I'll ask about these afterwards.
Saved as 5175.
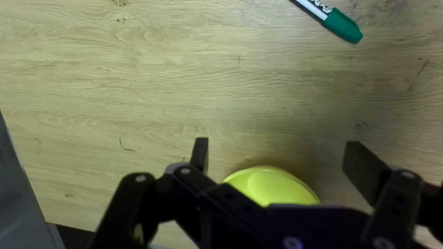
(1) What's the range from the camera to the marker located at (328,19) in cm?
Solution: 32.1 cm
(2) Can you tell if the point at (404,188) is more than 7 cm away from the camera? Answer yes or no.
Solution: Yes
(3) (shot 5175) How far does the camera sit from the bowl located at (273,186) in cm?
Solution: 44.9 cm
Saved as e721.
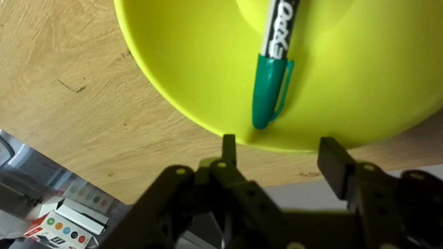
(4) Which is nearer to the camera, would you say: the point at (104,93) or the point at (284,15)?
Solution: The point at (284,15)
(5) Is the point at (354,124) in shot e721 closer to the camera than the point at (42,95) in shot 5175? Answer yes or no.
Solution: Yes
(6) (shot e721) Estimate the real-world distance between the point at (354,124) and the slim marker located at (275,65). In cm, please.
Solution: 6.2 cm
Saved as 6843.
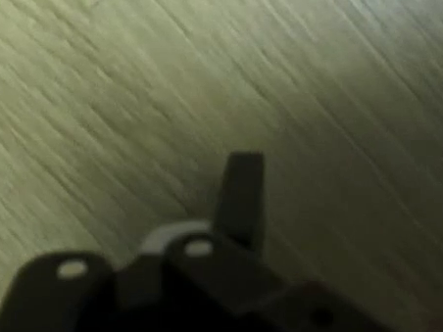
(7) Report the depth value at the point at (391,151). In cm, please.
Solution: 20.1 cm
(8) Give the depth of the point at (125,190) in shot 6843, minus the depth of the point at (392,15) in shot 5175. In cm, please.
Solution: -9.2 cm
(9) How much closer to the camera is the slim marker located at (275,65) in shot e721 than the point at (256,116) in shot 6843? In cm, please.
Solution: 3.9 cm
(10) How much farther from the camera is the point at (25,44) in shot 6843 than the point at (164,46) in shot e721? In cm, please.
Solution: 5.0 cm
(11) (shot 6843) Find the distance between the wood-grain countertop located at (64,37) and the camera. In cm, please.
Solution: 21.2 cm
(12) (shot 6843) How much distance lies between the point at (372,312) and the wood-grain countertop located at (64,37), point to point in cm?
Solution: 12.0 cm
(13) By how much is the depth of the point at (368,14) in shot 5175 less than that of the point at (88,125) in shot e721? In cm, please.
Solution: 8.5 cm
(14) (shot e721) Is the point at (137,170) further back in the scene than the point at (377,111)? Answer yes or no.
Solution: Yes
